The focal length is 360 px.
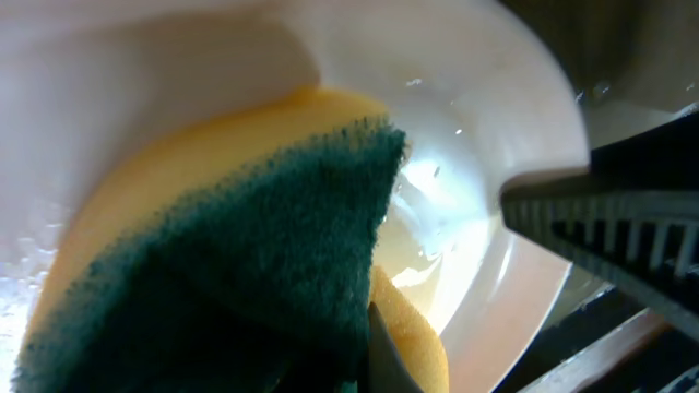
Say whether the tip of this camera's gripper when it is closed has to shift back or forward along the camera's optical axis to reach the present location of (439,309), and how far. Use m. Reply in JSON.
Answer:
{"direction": "forward", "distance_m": 0.042}

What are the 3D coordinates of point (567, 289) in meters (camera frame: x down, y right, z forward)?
(0.045, 0.105, 0.171)

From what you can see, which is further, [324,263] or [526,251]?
[526,251]

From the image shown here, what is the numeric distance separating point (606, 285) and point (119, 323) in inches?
8.51

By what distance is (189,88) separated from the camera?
7.0 cm

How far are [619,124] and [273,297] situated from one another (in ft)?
0.443

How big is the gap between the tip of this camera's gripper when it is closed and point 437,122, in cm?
5.9

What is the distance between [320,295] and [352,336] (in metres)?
0.011

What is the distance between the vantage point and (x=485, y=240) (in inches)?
5.08

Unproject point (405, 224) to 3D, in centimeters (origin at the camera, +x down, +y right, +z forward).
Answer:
(0.8, 1.7, 10.8)

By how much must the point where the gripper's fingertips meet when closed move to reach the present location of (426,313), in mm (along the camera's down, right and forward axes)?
(10, 30, 39)

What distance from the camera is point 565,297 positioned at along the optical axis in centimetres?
17.4

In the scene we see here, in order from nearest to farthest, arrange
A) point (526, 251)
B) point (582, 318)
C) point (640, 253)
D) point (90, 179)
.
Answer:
point (90, 179) → point (640, 253) → point (526, 251) → point (582, 318)

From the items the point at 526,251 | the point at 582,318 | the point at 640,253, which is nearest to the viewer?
the point at 640,253

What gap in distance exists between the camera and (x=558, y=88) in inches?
4.22

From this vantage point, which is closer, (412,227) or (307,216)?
(307,216)

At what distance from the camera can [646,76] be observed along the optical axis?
0.120 m

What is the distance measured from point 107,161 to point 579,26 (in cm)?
12.3

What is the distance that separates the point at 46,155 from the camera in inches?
2.56

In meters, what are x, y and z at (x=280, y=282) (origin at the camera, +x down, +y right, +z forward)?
(0.018, -0.015, 0.075)

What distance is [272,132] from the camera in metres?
0.074

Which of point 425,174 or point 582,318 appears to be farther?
point 582,318

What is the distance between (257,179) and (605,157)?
90mm

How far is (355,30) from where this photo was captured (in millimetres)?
76

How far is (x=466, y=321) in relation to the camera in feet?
0.497

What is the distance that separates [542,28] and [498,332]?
0.131 meters

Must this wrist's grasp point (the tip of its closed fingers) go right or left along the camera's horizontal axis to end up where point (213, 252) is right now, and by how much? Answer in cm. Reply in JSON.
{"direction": "left", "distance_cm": 2.8}
